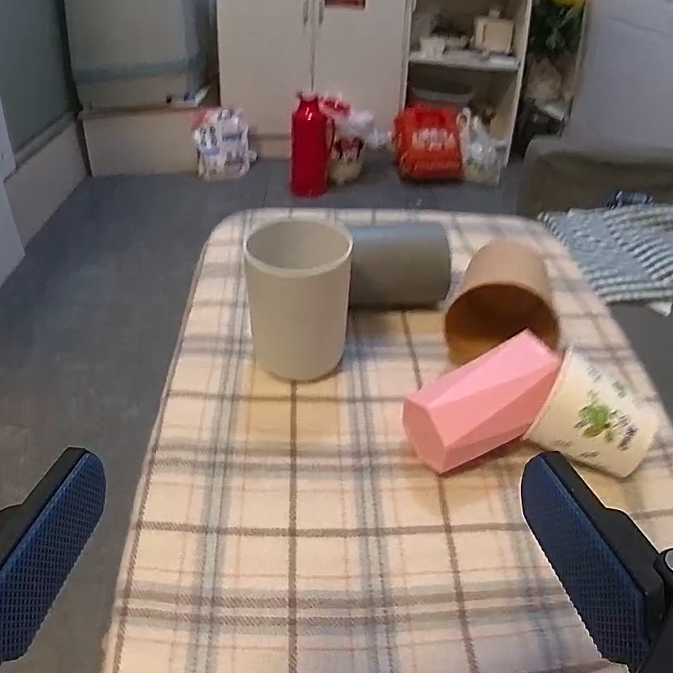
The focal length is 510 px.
Suppose I rotate this shot 90° counterclockwise to make it portrait. Will the beige cup at column 296, row 331 sit higher or lower in the frame than the brown paper cup at column 506, row 298?
lower
If a tool sweeps the pink faceted cup at column 484, row 406 leftward in the camera image, does the pink faceted cup at column 484, row 406 get closer to the beige cup at column 296, row 331?
yes
